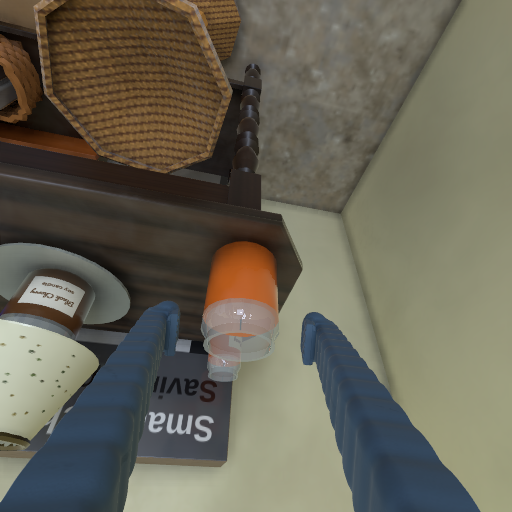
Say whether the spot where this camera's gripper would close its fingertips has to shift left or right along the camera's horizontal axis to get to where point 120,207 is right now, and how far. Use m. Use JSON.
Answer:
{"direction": "left", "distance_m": 0.141}

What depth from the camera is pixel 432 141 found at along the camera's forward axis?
2.496ft

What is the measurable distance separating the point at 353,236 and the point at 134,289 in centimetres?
88.7

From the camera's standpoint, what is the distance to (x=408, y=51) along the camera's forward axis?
0.819m

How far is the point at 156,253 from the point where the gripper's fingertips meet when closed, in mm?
172

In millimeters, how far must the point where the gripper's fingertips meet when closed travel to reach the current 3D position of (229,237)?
123

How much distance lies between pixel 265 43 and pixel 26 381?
938 mm

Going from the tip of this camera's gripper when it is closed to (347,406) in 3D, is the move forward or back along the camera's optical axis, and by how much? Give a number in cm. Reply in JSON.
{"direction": "back", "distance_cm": 17.1}

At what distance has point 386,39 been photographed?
80.0 cm

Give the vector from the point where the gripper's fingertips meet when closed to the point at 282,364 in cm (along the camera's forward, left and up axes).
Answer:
(45.8, -8.5, -21.0)

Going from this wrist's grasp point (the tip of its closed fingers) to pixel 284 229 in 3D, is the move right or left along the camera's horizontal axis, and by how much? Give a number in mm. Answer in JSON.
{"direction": "right", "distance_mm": 51}

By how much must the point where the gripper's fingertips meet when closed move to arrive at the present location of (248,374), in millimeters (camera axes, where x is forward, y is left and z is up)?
(422, 3, -221)

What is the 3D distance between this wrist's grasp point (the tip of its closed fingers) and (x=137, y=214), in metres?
0.182

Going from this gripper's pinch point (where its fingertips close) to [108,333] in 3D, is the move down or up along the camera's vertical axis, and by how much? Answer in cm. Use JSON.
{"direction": "down", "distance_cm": 8.5}

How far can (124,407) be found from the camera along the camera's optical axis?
10.1 centimetres

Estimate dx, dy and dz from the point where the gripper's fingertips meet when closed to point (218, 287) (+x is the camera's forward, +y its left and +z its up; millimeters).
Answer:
(28, 27, 41)

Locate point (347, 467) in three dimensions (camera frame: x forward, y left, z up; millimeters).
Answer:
(112, -36, -83)

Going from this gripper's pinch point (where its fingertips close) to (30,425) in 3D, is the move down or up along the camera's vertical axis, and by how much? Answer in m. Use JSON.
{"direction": "down", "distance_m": 0.106}

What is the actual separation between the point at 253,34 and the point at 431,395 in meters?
1.027

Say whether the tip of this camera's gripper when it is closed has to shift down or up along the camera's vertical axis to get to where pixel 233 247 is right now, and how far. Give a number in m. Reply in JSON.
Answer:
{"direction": "up", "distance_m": 0.087}
